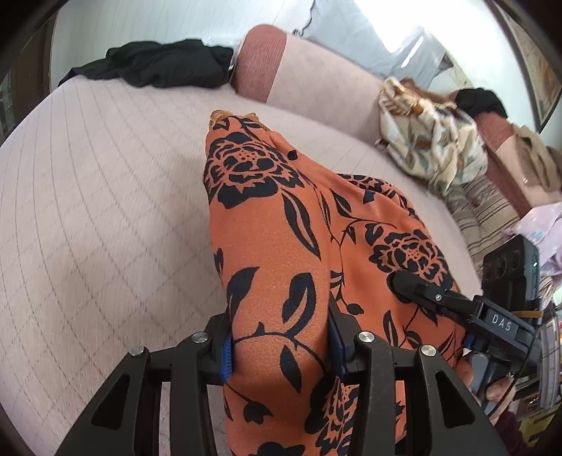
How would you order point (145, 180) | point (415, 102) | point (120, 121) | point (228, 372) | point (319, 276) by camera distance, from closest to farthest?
point (228, 372), point (319, 276), point (145, 180), point (120, 121), point (415, 102)

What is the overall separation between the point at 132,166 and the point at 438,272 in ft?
1.07

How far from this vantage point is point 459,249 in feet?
1.53

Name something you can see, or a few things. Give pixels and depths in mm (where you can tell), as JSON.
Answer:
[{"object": "pink bolster", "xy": [281, 60], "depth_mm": 380}, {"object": "pale quilted bed", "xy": [105, 196], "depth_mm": 163}, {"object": "cream patterned cloth", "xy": [431, 148], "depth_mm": 462}, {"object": "black garment", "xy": [150, 64]}]

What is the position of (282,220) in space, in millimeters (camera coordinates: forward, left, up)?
(91, -1, 9)

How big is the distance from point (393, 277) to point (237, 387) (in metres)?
0.12

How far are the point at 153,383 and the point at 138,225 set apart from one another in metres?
0.16

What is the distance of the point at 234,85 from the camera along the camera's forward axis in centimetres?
42.6

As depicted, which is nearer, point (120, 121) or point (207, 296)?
point (207, 296)

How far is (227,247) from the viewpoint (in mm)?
92

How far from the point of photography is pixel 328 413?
0.07m

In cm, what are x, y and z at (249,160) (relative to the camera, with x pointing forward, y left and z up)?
(11.3, 1.7, 4.5)

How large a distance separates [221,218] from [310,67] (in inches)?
21.07

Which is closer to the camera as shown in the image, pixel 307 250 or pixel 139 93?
pixel 307 250

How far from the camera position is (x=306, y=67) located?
1.320 feet

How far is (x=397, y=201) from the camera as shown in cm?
18.1

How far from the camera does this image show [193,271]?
0.557 ft

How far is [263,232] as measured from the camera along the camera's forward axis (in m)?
0.09
